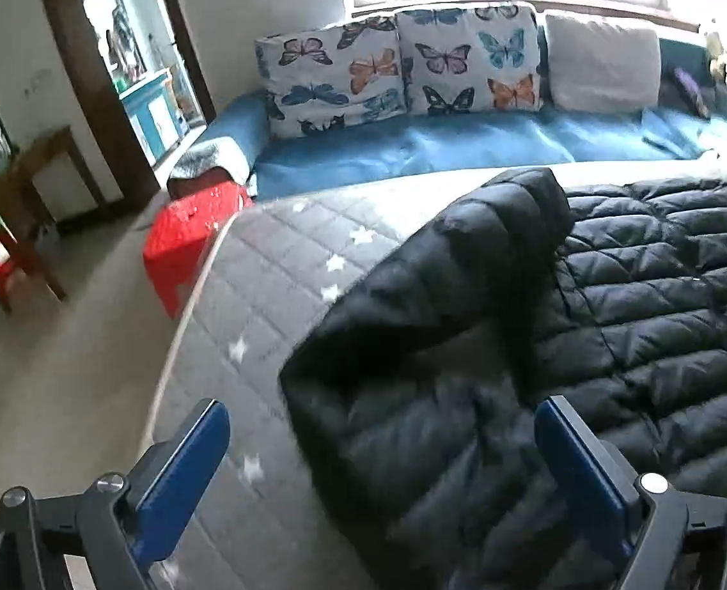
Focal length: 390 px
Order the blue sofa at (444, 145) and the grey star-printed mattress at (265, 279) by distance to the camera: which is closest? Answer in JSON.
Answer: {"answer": "grey star-printed mattress"}
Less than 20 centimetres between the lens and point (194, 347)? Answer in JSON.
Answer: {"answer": false}
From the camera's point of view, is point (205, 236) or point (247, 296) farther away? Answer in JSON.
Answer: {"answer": "point (205, 236)"}
